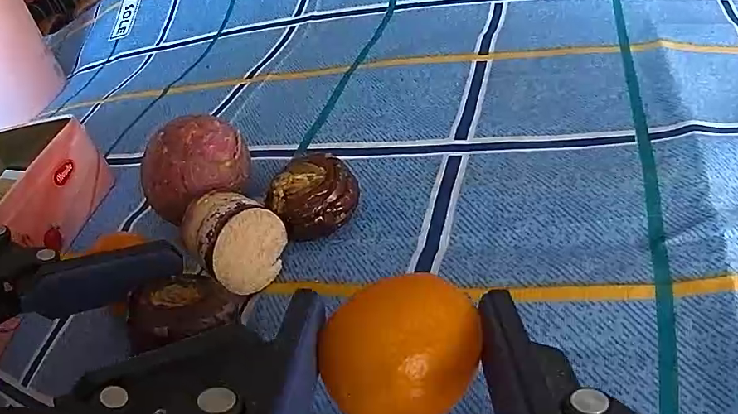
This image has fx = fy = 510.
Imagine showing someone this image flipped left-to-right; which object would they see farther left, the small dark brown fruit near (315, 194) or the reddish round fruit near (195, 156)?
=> The small dark brown fruit
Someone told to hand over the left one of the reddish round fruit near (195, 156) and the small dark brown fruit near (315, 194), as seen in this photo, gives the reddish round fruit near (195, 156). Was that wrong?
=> No
